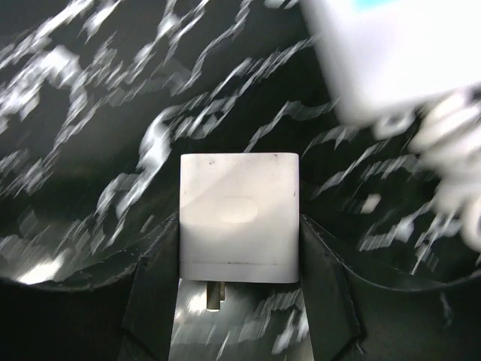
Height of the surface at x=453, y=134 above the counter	2 centimeters
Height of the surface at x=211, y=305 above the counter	3 centimeters
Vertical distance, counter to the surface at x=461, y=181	2 centimeters
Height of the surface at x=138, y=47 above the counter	0 centimeters
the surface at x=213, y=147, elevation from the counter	0 centimeters
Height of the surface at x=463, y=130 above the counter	2 centimeters
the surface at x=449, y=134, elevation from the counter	2 centimeters
